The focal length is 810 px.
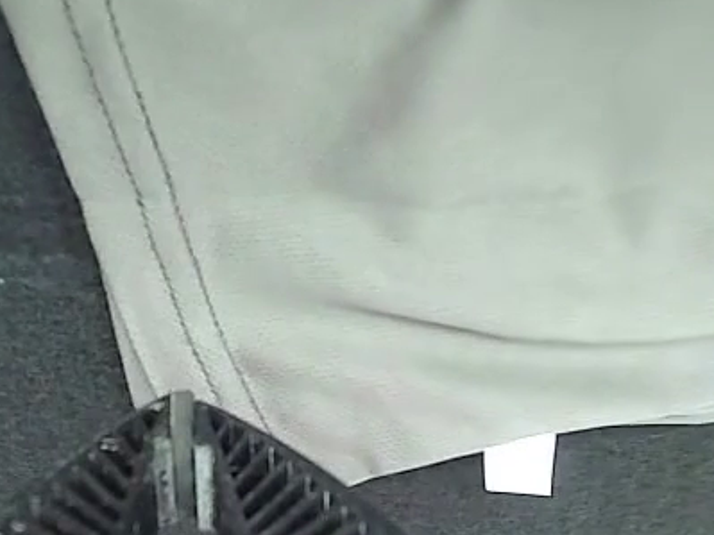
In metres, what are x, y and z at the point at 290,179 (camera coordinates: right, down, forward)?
(-0.014, -0.019, 0.177)

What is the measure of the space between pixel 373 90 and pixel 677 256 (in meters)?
0.080

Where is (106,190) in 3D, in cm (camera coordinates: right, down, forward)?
(-5.2, -1.6, 16.6)

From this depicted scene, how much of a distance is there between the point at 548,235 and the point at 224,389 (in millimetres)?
80

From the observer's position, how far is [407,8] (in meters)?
0.167

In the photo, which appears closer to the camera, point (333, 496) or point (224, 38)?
point (333, 496)

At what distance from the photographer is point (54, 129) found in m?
0.162

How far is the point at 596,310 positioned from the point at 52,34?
0.437 ft

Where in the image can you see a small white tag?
[518,467]

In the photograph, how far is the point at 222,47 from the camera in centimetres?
16.3

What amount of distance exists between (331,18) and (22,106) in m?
0.065

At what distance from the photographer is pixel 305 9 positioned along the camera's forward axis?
16.7 centimetres

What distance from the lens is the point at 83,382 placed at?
18.3 centimetres

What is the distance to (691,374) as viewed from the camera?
20.6 centimetres

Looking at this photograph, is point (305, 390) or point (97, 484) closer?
point (97, 484)

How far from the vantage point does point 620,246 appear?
7.59 inches

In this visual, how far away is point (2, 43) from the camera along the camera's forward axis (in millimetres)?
154
